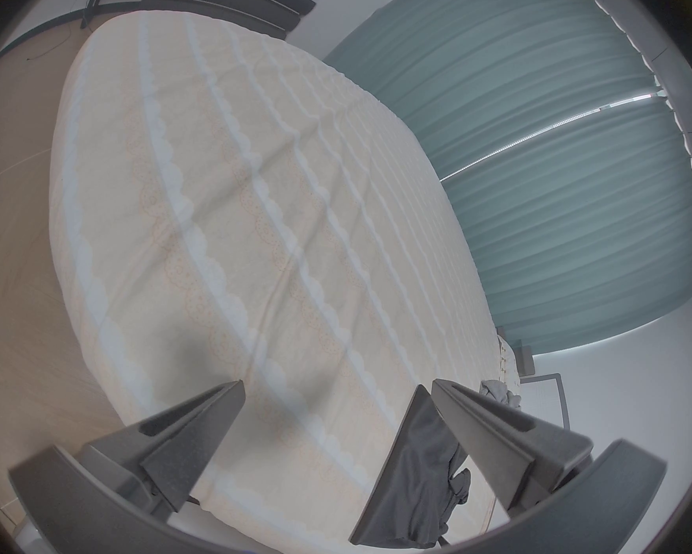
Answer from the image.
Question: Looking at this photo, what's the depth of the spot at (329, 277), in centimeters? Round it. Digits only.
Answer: 20

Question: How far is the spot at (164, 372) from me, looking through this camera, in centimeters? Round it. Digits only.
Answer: 8

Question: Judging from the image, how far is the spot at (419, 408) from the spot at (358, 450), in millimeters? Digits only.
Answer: 122

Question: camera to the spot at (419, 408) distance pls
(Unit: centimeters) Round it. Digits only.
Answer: 24

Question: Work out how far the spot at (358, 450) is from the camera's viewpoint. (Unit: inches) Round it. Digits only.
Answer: 6

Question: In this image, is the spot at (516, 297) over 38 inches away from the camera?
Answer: Yes

